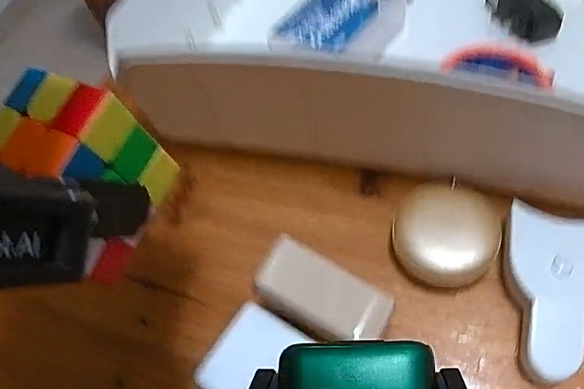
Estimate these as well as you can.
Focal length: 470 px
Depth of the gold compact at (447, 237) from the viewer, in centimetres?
It's roughly 22 centimetres from the lens.
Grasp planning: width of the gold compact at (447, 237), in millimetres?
Probably around 53 millimetres.
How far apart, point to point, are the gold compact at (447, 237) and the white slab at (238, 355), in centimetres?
Best guess: 11 centimetres.
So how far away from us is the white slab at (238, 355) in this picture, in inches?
Roughly 7 inches from the viewpoint.
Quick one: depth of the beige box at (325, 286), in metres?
It's 0.19 metres away.
